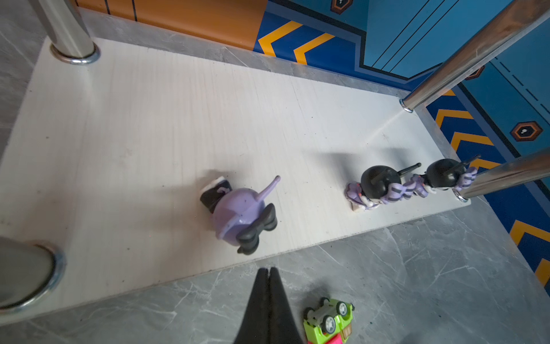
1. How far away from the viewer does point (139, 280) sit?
0.113 m
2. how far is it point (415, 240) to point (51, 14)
0.469 m
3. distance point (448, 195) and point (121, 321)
0.404 m
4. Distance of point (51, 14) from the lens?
0.130 m
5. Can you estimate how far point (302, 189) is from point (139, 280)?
0.137 m
